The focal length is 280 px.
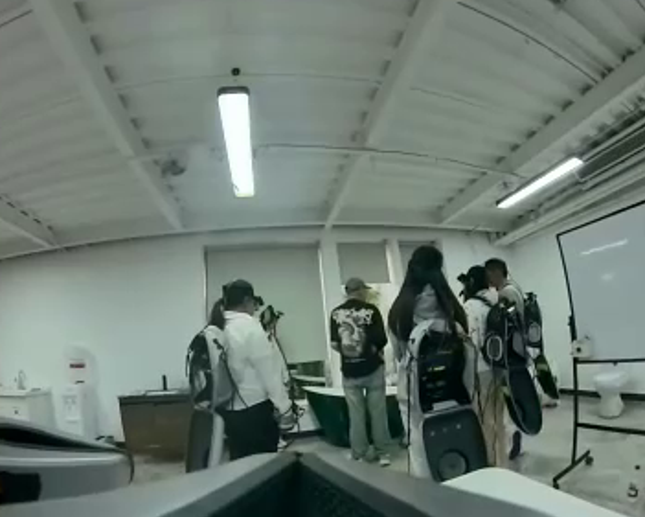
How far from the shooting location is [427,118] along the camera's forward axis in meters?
2.182

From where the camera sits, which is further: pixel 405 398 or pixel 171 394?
pixel 171 394

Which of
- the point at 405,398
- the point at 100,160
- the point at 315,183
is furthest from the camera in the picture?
the point at 315,183

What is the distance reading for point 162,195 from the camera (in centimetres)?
247.1

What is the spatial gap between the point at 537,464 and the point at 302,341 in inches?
105.97

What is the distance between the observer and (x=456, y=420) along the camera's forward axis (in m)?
1.074

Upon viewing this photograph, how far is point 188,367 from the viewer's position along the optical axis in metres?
1.311

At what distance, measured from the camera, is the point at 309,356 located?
3.243 meters

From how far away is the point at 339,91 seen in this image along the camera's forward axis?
1.874 meters

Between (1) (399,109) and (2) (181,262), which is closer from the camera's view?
(1) (399,109)

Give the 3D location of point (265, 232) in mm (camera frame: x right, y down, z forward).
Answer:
(-706, -333, 3465)

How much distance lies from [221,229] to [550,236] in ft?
14.127

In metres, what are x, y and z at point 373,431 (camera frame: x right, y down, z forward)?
(0.468, 1.456, 2.058)

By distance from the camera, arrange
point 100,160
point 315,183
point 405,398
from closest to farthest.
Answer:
point 405,398, point 100,160, point 315,183

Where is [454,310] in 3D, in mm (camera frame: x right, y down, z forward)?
(645, 230, 1270)

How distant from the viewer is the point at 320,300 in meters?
3.476

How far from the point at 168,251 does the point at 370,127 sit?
2.610 metres

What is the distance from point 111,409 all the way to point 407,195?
14.356 feet

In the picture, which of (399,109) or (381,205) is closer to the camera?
(399,109)

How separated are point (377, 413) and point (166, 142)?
2.823 metres

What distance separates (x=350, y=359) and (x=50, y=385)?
3596 mm

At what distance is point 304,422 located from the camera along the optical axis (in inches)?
110.92

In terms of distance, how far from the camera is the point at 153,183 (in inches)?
88.32
